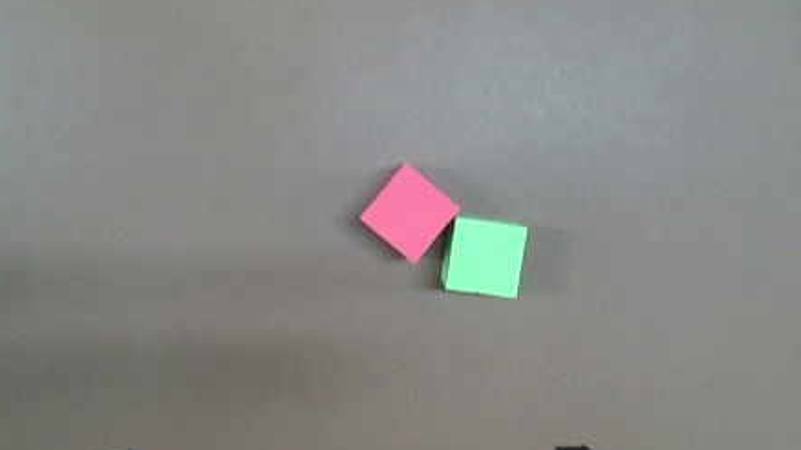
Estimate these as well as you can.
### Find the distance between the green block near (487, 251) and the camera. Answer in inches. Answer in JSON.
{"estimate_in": 23.1}

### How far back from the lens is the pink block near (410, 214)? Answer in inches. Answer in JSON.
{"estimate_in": 23.7}

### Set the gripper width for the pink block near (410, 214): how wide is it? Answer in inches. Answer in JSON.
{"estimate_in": 2.4}

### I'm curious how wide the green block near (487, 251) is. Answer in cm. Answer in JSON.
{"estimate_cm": 6.4}

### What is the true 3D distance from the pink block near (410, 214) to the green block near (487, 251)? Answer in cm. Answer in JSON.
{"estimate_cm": 7.2}

